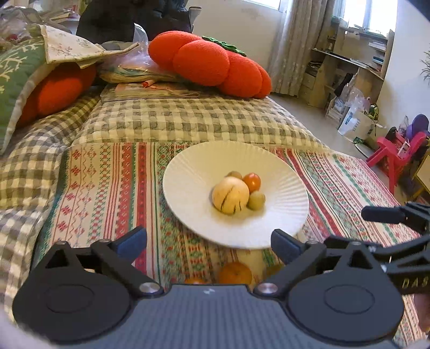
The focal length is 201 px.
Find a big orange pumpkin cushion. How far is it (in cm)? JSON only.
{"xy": [210, 64], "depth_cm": 39.2}
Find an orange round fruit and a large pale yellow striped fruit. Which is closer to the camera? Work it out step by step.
Orange round fruit: pixel (251, 181), depth ≈ 30.1 cm
Large pale yellow striped fruit: pixel (230, 195), depth ≈ 26.4 cm
Depths: 26.4 < 30.1
Closer: large pale yellow striped fruit
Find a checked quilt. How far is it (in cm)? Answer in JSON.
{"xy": [188, 121], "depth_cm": 37.0}
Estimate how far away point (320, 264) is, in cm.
7.9
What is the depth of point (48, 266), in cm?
6.2
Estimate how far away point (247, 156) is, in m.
0.347
